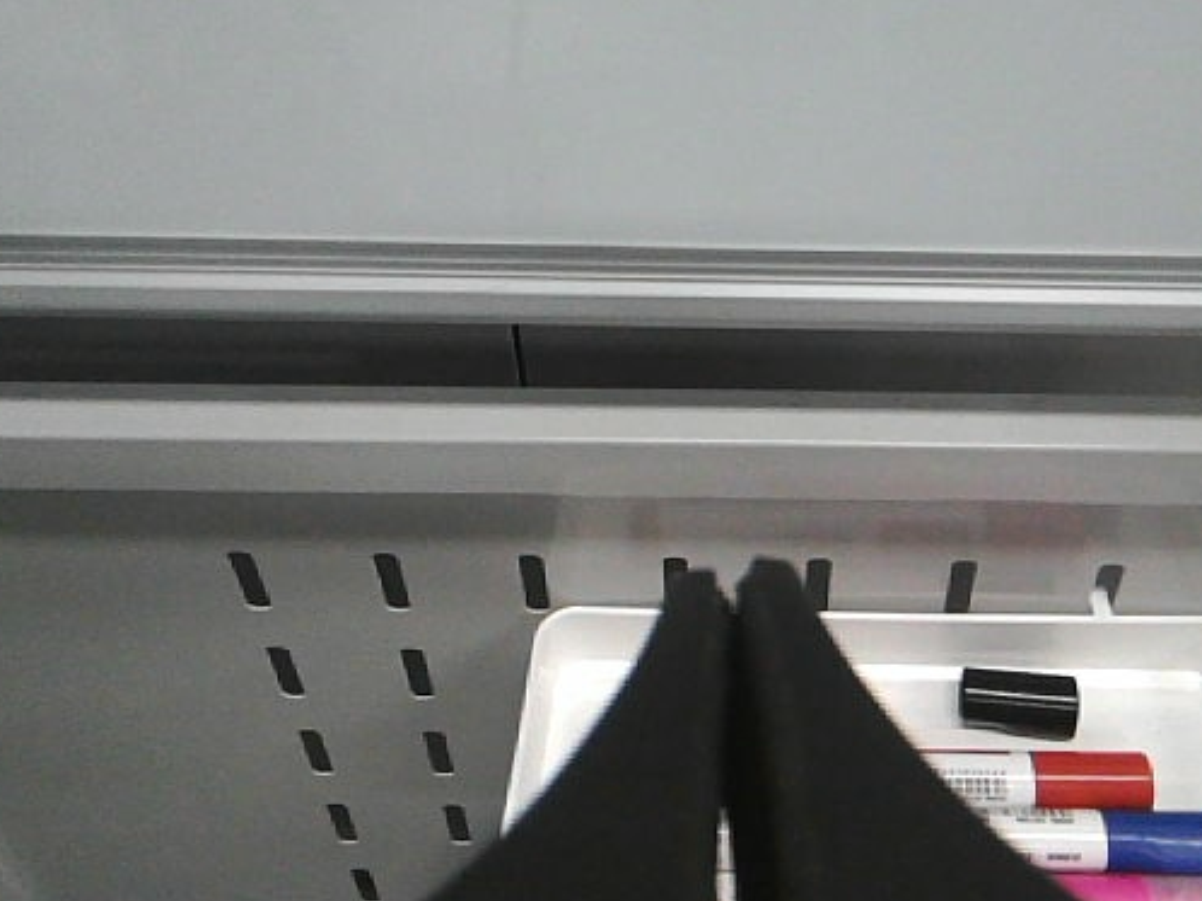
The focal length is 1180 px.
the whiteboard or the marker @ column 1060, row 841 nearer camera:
the whiteboard
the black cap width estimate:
0.6 inches
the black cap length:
1.3 inches
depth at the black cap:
13.2 inches
